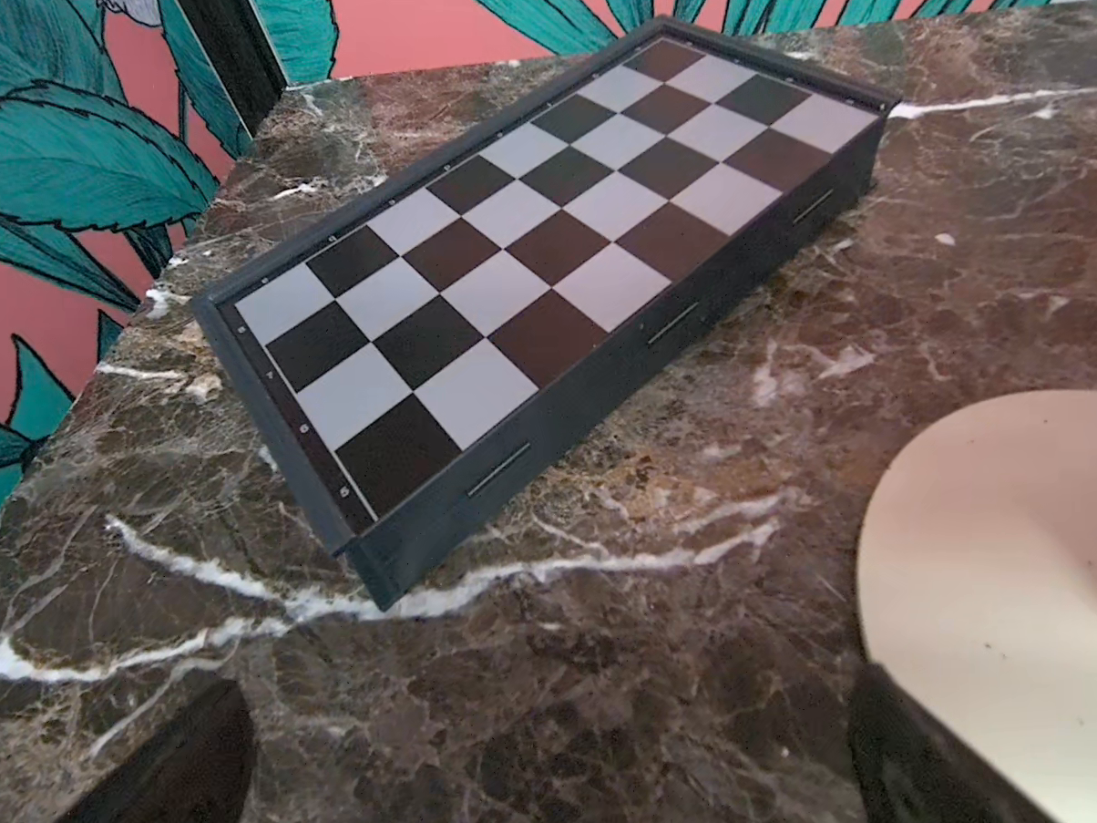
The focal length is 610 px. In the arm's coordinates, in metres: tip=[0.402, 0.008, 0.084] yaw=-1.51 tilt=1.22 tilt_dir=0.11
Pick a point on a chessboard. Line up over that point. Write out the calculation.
Chessboard: pixel (405, 334)
Going straight down, the gripper lands at: (589, 797)
Error right in the image: about -0.050 m
Error up in the image: about 0.114 m
Image right, in the arm's axes = (cos(yaw), sin(yaw)) = (cos(-1.51), sin(-1.51)) = (0.061, -0.998)
Image up, in the arm's axes = (-sin(yaw), cos(yaw)) = (0.998, 0.061)
Move = error right * image right + error up * image up = -0.050 * (0.061, -0.998) + 0.114 * (0.998, 0.061) = (0.111, 0.057) m
New position = tip + move = (0.402, 0.008) + (0.111, 0.057) = (0.513, 0.065) m
Length of the move = sqrt(0.111^2 + 0.057^2) = 0.125 m
Lined up before moving (within 0.02 m)? 0.125 >= 0.02, so no
